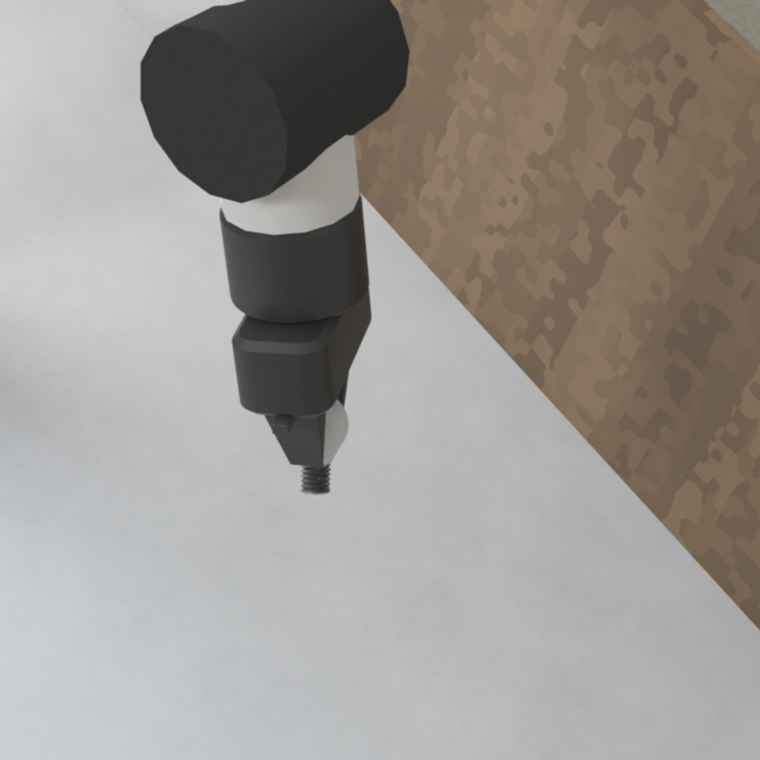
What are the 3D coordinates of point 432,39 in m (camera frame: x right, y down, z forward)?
(0.038, -0.246, 1.397)

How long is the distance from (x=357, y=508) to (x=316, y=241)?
39.4 cm

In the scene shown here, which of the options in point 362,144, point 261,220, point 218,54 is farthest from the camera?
point 362,144

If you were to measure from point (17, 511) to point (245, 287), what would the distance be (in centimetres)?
33.6

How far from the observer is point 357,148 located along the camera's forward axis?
1509mm

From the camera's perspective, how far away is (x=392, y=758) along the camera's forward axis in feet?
3.950

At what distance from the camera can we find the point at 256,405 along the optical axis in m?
0.995

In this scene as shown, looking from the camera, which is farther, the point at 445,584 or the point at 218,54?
the point at 445,584

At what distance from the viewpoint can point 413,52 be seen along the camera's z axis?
1418 millimetres

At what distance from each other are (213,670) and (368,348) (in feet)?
1.019

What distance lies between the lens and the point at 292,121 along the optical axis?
89.7cm

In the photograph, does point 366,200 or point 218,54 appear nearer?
point 218,54

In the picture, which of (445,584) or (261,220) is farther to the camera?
(445,584)

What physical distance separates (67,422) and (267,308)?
361mm

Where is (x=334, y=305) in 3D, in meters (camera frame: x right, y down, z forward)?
(-0.023, -0.038, 0.985)

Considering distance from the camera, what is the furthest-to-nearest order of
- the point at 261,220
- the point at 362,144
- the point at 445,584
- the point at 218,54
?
the point at 362,144, the point at 445,584, the point at 261,220, the point at 218,54

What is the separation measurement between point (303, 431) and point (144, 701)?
25.5 cm

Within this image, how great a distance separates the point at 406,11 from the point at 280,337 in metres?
0.500

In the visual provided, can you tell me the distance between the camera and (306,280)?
3.188 ft

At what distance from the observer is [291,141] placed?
0.900 meters

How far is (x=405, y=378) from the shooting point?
1.412 m

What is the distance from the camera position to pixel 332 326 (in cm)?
99.0

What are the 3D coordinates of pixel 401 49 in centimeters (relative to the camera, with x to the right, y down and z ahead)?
(1.1, -16.3, 95.3)
